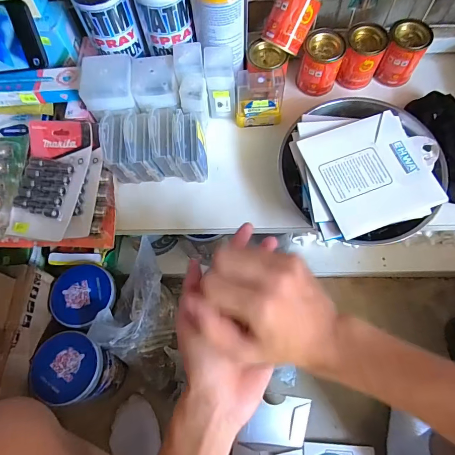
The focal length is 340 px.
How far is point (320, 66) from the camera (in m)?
0.45
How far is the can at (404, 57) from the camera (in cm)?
47.4
